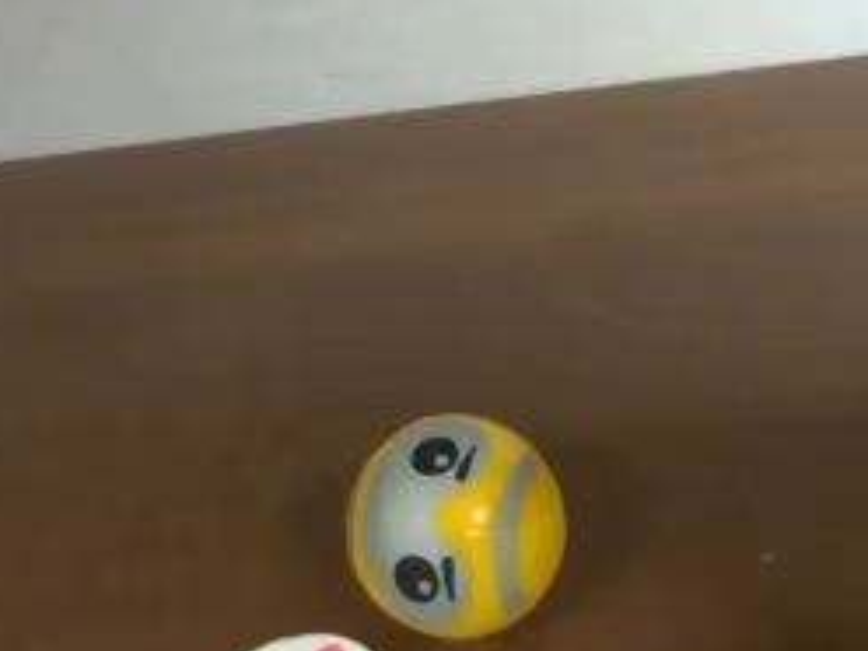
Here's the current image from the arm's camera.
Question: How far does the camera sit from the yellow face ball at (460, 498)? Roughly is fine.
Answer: 11 inches.

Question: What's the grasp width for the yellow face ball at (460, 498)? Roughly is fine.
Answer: 2 inches.

